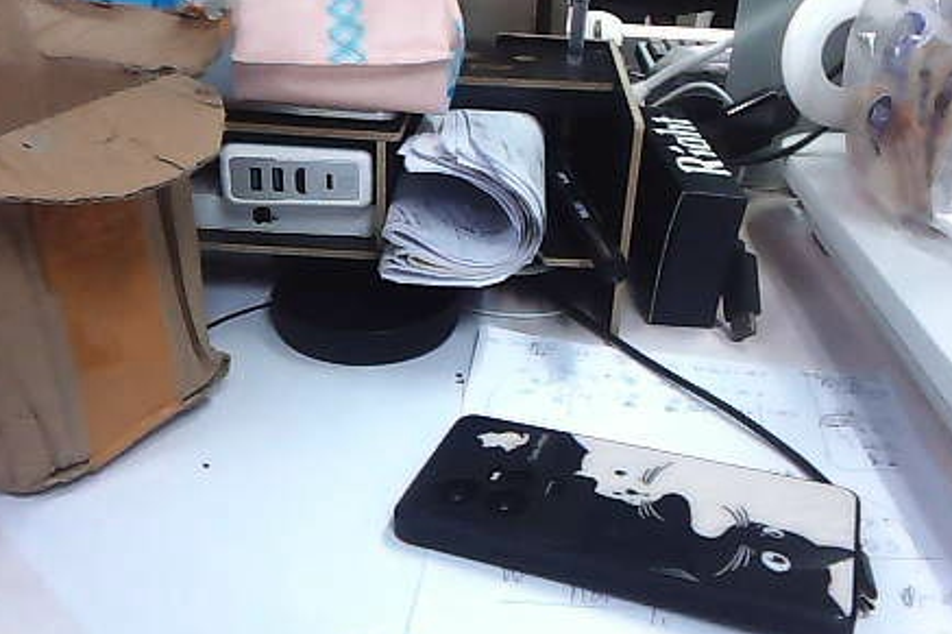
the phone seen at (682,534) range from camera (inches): 14.3
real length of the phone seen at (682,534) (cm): 16.4
